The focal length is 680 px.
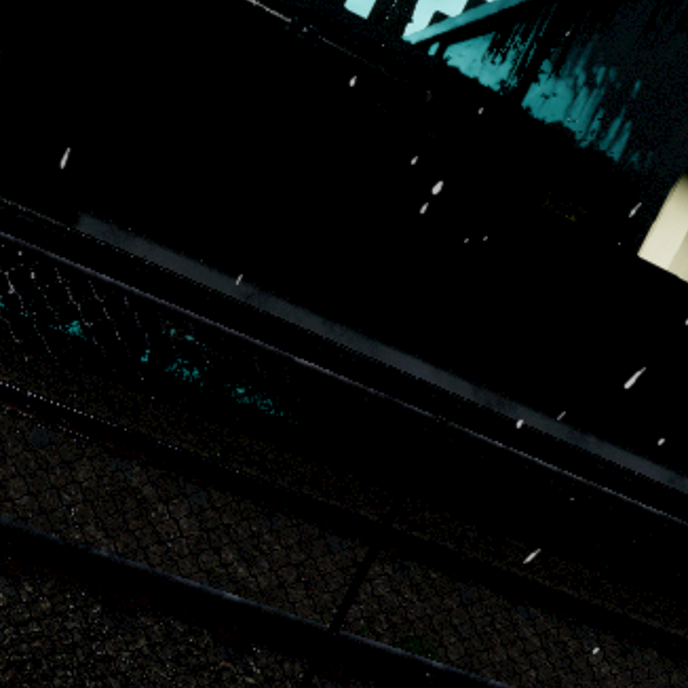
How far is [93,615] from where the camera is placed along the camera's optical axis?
383 centimetres

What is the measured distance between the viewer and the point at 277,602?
16.7 feet

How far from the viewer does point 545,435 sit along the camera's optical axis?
967 cm

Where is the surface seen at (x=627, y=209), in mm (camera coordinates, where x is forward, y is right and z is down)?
(20454, 7687, -3920)

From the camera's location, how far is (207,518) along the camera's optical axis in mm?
5748

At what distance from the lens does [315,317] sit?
8322mm

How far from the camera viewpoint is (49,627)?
3576 millimetres

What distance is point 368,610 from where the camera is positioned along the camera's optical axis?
18.9 ft

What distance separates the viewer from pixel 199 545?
5.25 m

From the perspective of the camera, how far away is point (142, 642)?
387 cm

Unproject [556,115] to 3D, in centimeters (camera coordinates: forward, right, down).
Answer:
(2515, 728, -833)
